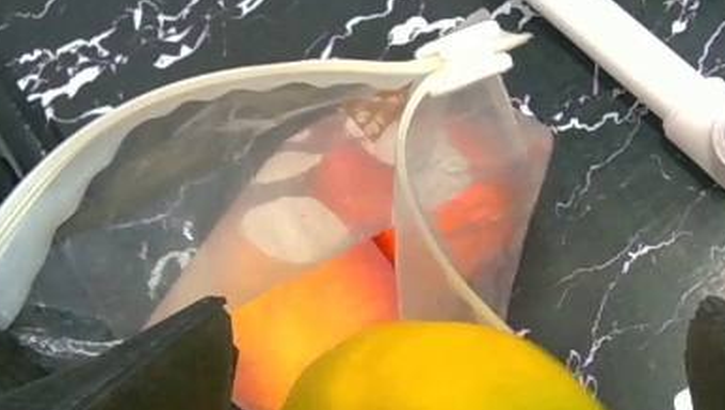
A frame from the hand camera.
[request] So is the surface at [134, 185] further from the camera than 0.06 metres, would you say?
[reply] yes
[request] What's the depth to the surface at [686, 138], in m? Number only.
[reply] 0.328
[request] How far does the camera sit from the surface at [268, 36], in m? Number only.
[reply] 0.434
